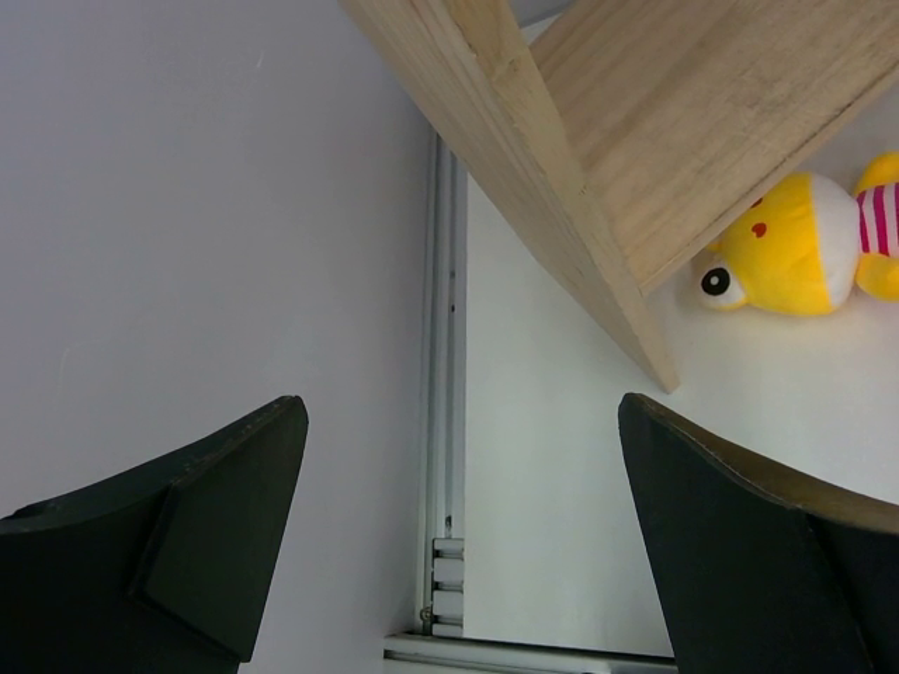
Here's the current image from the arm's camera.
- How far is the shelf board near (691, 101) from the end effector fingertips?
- 26.9 cm.
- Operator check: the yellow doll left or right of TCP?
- Right.
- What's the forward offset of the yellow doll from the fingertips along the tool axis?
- 22.5 cm.
